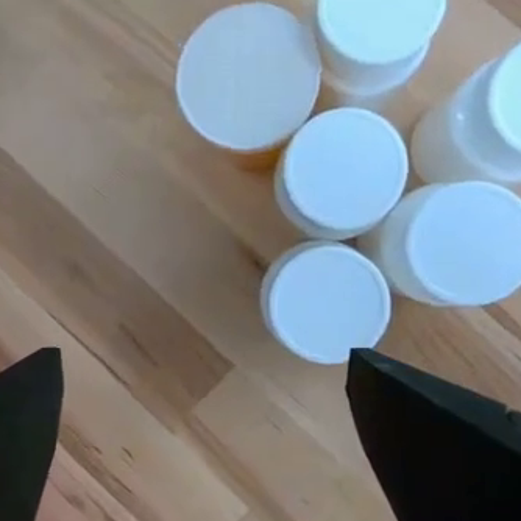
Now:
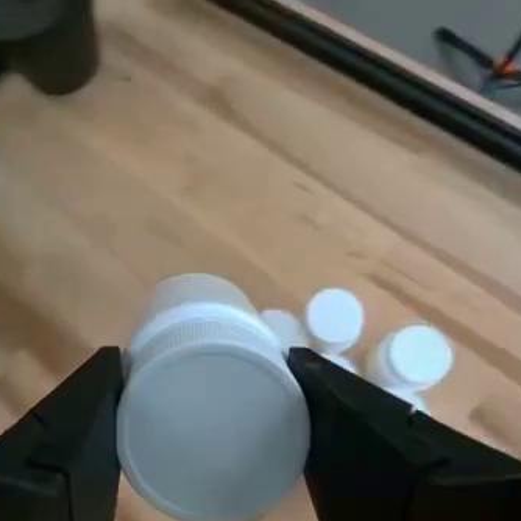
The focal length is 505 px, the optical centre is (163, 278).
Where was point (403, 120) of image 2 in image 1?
out of view
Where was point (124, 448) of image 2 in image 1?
moved
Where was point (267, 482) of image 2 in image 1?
moved
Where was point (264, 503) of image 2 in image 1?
moved
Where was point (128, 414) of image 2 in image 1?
moved
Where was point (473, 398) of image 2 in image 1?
out of view
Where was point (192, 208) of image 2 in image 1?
out of view
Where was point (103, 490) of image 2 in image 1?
on the gripper
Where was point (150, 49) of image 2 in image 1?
out of view
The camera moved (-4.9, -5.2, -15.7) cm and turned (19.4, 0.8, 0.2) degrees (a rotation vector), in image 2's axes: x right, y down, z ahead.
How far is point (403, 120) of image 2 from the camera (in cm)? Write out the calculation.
Same point in image 1: out of view, so can't triangulate
Depth by eye ≈ 42.4 cm
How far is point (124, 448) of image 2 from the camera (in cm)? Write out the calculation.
Same point in image 1: it moved, so can't triangulate
Depth by eye ≈ 9.0 cm
